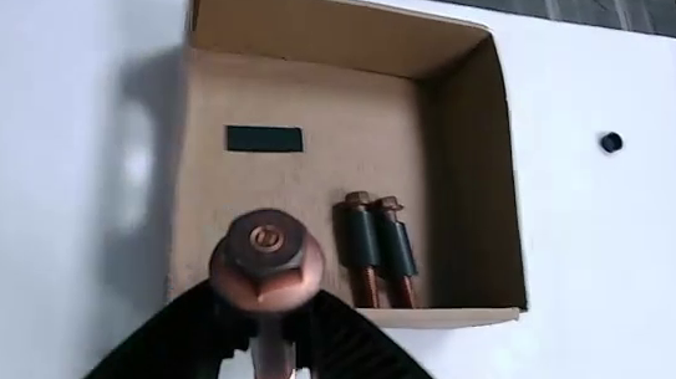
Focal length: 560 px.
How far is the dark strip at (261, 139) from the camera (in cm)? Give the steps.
Physical size ≈ 5.0 cm
Opposite edges: (225, 139), (303, 139)
Apparent size = 303 - 225 = 78 px
Distance = focal length · physical size / apparent size = 560 · 5.0 / 78 = 35.9 cm
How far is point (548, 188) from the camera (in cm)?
40.7
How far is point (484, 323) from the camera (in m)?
0.30
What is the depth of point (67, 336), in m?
0.29
